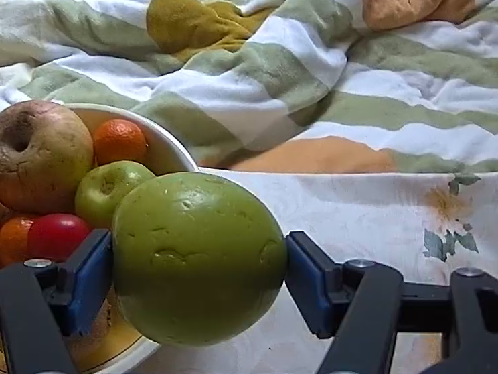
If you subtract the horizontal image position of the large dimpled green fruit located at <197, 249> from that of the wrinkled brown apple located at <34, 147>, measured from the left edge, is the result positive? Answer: no
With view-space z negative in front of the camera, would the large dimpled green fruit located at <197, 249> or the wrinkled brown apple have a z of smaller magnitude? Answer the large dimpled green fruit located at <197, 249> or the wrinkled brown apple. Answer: the large dimpled green fruit
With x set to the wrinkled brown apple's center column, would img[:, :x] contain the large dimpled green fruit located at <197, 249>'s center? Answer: no
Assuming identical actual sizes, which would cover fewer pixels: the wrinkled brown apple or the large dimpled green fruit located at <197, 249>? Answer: the wrinkled brown apple
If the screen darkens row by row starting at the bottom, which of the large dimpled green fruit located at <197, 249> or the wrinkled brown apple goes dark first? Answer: the large dimpled green fruit
